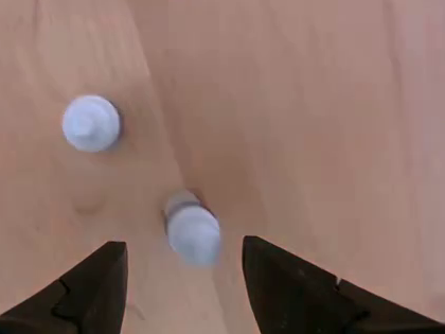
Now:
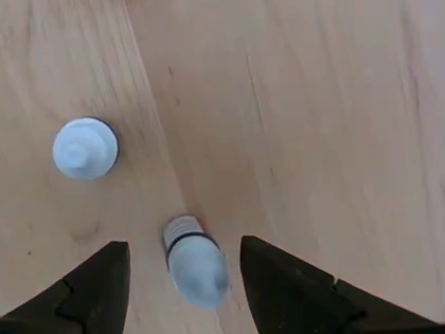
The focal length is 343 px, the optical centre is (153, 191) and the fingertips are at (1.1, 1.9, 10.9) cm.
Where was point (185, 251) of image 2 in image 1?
[184, 218]
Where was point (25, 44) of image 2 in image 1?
[34, 31]
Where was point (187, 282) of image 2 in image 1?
[184, 244]
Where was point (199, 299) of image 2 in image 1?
[196, 258]
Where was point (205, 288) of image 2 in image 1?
[201, 250]
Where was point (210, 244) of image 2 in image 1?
[207, 213]
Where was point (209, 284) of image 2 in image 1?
[205, 247]
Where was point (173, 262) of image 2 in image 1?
[171, 229]
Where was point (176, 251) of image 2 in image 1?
[175, 220]
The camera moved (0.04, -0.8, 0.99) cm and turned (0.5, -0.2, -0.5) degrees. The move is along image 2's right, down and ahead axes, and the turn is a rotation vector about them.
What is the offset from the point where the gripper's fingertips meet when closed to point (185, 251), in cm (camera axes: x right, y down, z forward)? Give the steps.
Same point in image 1: (184, 218)
Lens distortion: small
With the camera's turn undone = (184, 218) rotated by (-0.5, 0.2, 0.5) degrees = (185, 221)
Parallax in y = 221 - 251 = -30 px
Pixels from centre = 221 - 191 = 30 px
Depth = (focal length * move down - pixels from centre * move ahead) / parallax = (343 * (-0.8) - 30 * 0.99) / (-30) = (-274.4 - 29.7) / (-30) = -304.1 / (-30) = 10.1 cm
Right of the camera = (x - centre x) * depth / focal length = (185 - 153) * 10.1 / 343 = 0.9 cm
Down from the camera = (y - centre y) * depth / focal length = (251 - 191) * 10.1 / 343 = 1.8 cm
Offset = (right, down, depth) - fingertips = (0.9, 1.8, 10.1) - (1.1, 1.9, 10.9) = (-0.2, -0.1, -0.8) cm
Between the fingers? yes
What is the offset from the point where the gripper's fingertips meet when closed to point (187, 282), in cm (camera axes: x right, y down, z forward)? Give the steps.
Same point in image 1: (184, 244)
Lens distortion: small
With the camera's turn undone = (184, 244) rotated by (-0.5, 0.2, 0.5) degrees = (185, 247)
Parallax in y = 247 - 282 = -35 px
Pixels from centre = 247 - 191 = 56 px
Depth = (focal length * move down - pixels from centre * move ahead) / parallax = (343 * (-0.8) - 56 * 0.99) / (-35) = (-274.4 - 55.44) / (-35) = -329.84 / (-35) = 9.4 cm
Right of the camera = (x - centre x) * depth / focal length = (187 - 153) * 9.4 / 343 = 0.9 cm
Down from the camera = (y - centre y) * depth / focal length = (282 - 191) * 9.4 / 343 = 2.5 cm
Offset = (right, down, depth) - fingertips = (0.9, 2.5, 9.4) - (1.1, 1.9, 10.9) = (-0.2, 0.6, -1.5) cm
Between the fingers? yes
